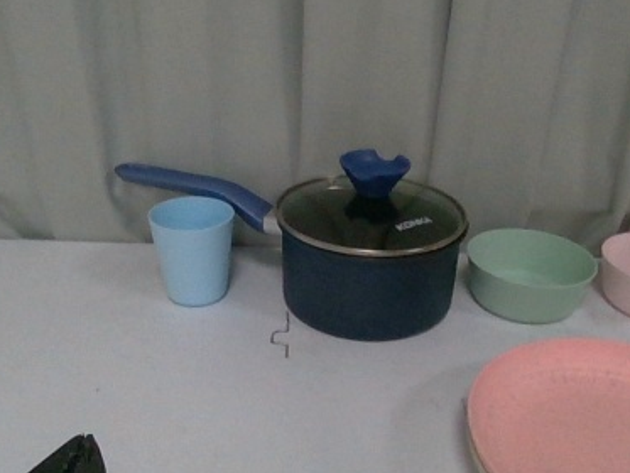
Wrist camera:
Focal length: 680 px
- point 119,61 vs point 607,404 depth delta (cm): 13.0
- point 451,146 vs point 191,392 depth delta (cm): 15.0
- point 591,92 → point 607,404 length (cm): 29.9
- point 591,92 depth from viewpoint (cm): 64.2
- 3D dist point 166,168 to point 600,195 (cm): 43.8
